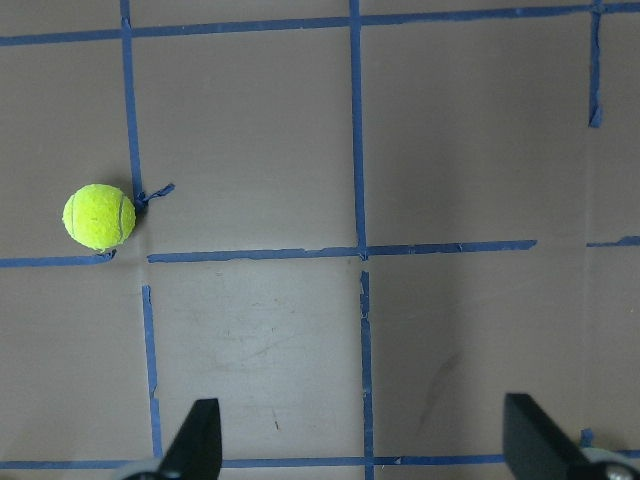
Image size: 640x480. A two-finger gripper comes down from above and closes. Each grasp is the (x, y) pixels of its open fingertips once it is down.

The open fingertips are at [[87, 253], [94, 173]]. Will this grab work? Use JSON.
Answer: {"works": true}

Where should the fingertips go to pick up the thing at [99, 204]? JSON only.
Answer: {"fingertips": [[96, 175], [109, 258]]}

